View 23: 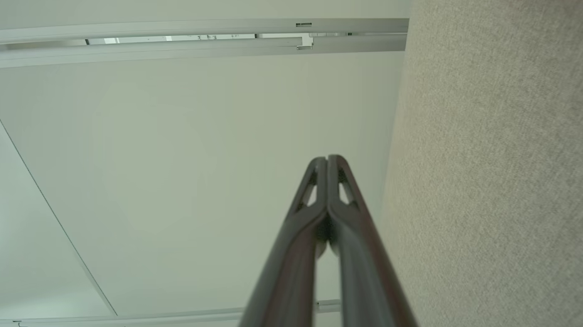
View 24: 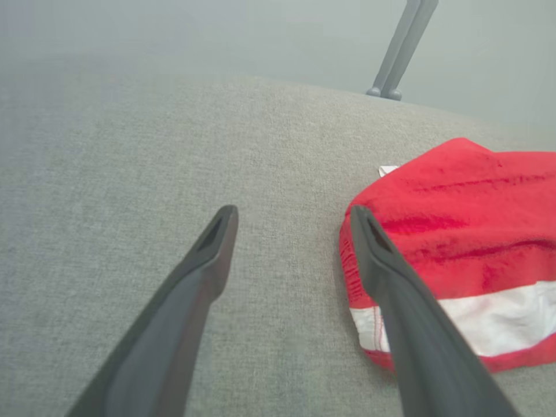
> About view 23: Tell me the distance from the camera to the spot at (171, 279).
Looks like 112.8 cm.
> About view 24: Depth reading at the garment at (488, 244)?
It's roughly 15.3 cm from the lens.
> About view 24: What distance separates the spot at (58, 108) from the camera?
About 24.4 cm.
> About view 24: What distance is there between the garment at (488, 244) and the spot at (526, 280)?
The distance is about 2.8 cm.
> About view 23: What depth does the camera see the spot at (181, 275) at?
111.6 cm from the camera.
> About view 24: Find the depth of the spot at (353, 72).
The camera is 70.0 cm from the spot at (353, 72).
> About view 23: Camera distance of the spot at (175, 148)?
About 81.9 cm.
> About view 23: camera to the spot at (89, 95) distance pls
The camera is 74.3 cm from the spot at (89, 95).
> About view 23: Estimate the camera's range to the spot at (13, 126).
Somewhere near 79.5 cm.
